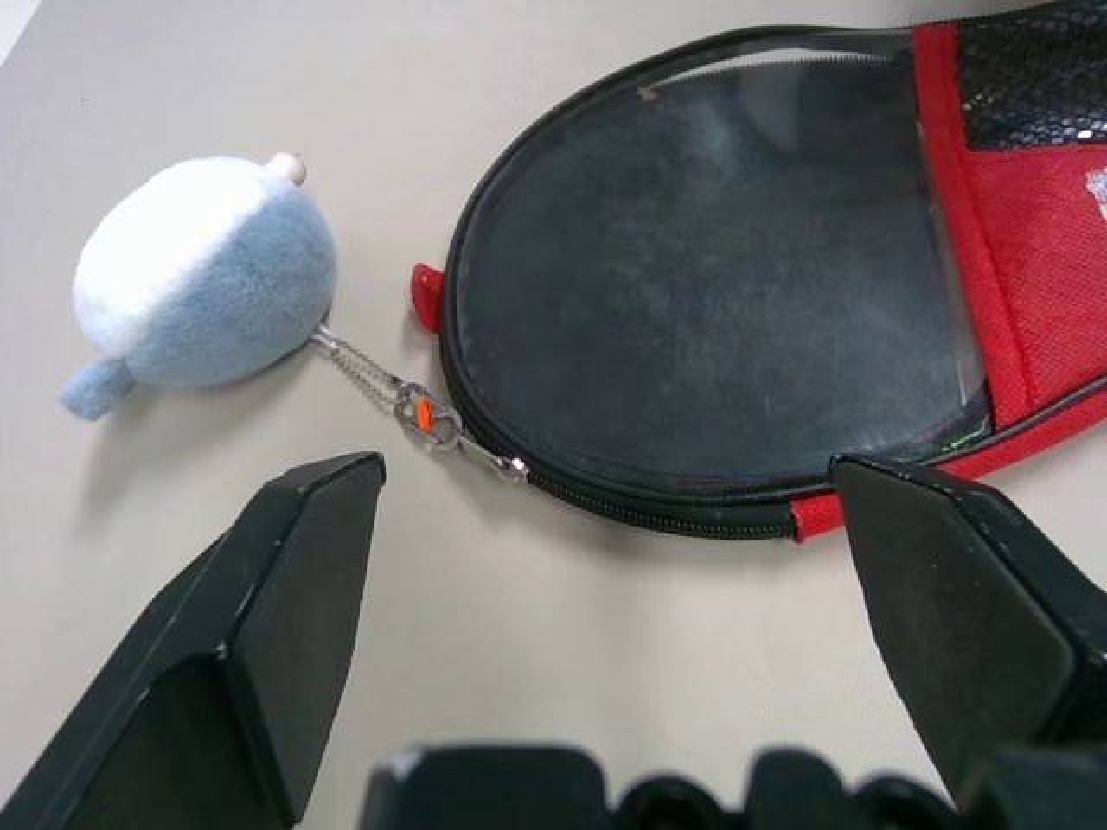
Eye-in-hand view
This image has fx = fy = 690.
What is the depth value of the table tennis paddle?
0.194 meters
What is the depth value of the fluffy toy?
0.189 meters
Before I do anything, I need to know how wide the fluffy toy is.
0.075 meters
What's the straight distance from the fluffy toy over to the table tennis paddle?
0.147 meters
